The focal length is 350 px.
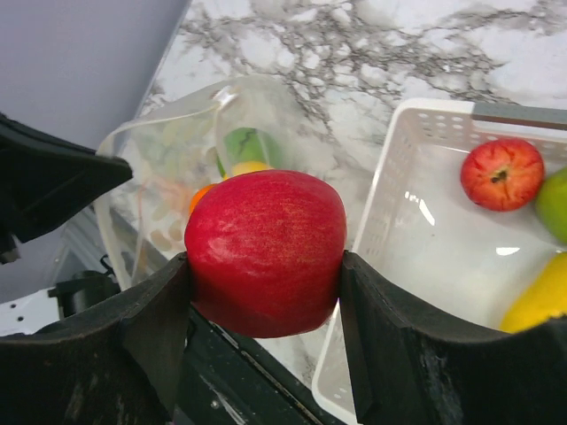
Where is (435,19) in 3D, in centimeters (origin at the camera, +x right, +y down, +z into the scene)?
(17.1, -22.4, 39.5)

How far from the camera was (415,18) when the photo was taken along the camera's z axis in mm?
406

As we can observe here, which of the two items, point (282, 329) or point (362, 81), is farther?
point (362, 81)

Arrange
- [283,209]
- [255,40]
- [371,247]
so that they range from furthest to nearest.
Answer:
[255,40] → [371,247] → [283,209]

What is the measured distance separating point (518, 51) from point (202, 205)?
0.38 meters

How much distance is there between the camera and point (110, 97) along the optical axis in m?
0.64

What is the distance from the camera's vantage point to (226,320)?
134 millimetres

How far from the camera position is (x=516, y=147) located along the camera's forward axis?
0.28 metres

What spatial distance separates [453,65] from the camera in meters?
0.38

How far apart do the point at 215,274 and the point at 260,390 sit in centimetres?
37.7

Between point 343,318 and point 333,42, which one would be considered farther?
point 333,42

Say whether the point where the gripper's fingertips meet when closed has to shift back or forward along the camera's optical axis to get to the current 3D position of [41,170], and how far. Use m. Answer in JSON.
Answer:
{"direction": "forward", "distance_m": 0.068}

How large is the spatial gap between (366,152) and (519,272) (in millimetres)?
201

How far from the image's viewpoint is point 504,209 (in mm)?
295

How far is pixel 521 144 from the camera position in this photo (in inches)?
11.22

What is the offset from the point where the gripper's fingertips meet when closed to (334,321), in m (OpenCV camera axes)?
(0.051, 0.080, 0.175)

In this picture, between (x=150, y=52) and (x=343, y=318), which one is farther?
(x=150, y=52)

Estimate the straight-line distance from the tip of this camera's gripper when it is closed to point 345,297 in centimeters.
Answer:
3.4

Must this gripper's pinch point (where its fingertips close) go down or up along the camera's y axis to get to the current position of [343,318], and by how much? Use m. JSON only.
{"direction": "down", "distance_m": 0.023}

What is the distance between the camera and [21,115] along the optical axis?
1.785ft

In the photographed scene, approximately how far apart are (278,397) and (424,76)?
0.42 m

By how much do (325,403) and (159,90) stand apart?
1.833 ft

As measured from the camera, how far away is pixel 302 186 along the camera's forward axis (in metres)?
0.14

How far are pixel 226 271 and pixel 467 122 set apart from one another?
274 mm

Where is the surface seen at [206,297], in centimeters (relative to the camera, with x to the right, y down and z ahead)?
(-3.0, 3.1, 13.1)

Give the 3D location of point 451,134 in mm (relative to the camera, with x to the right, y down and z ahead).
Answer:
(162, -79, 338)

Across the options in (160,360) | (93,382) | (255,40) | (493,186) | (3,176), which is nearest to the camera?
(93,382)
